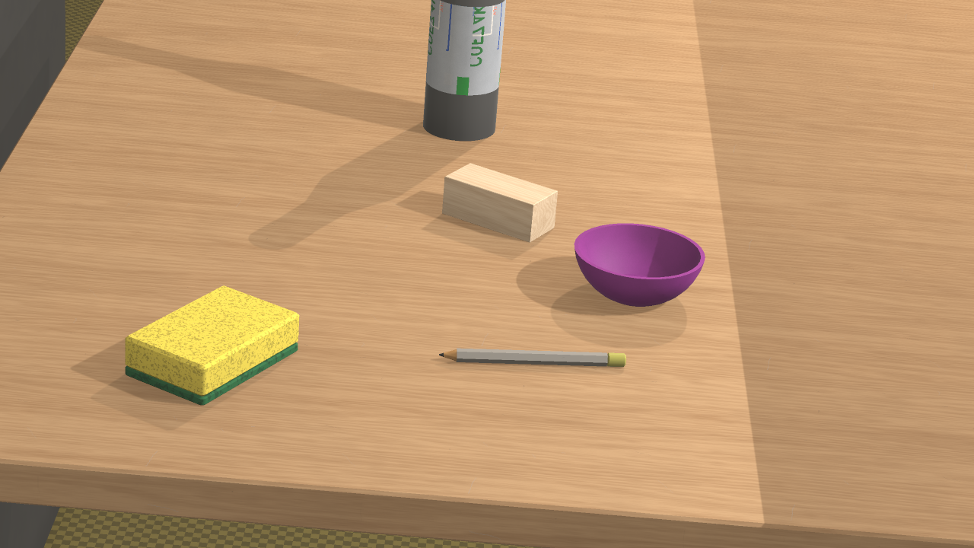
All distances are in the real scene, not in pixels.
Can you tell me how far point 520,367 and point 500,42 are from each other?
416mm

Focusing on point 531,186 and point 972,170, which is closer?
point 531,186

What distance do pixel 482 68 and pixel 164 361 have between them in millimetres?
499

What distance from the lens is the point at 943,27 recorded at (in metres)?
2.19

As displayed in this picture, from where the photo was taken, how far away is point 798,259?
66.04 inches

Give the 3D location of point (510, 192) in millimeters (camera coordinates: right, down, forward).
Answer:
(18, -61, 1673)

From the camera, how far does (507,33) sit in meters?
2.08

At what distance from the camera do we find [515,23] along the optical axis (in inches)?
83.12

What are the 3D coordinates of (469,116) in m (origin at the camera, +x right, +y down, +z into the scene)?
(-0.014, -0.128, 1.829)

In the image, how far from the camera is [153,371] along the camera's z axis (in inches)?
55.99

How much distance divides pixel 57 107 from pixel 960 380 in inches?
30.30

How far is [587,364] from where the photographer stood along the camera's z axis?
149.4 centimetres

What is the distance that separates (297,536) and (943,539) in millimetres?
1365

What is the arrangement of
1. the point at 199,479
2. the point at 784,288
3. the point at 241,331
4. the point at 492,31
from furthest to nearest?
the point at 492,31
the point at 784,288
the point at 241,331
the point at 199,479

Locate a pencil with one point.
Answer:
[536, 357]

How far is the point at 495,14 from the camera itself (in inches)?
70.91

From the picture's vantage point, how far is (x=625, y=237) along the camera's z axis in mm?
1628

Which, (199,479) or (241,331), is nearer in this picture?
(199,479)

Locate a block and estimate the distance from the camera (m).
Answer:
(499, 202), 1.671 m
